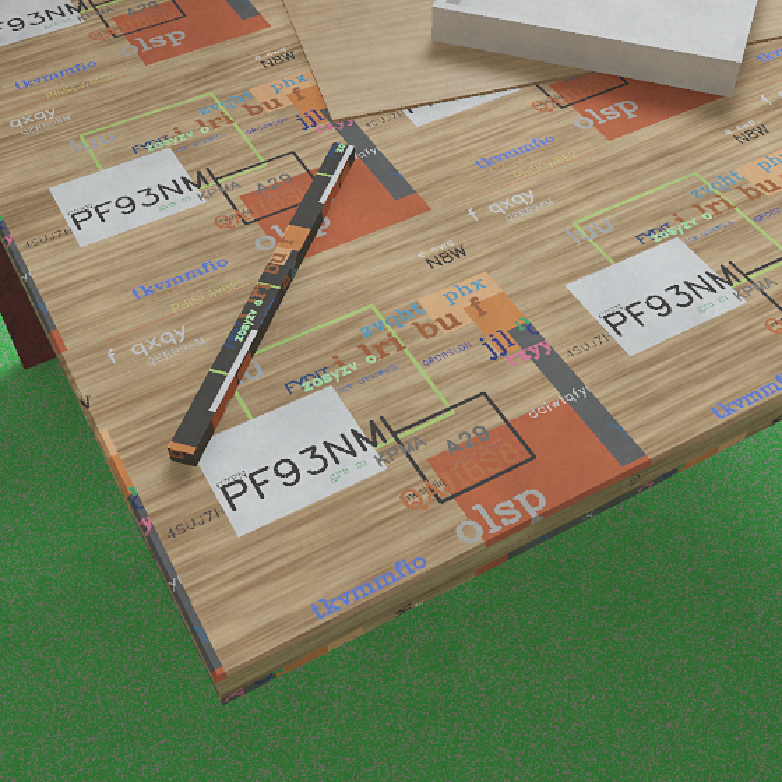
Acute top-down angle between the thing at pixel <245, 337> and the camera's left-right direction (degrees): 73
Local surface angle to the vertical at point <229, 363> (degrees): 89
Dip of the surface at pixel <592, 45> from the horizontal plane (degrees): 90
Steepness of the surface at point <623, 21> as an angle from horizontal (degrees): 0
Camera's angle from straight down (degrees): 39
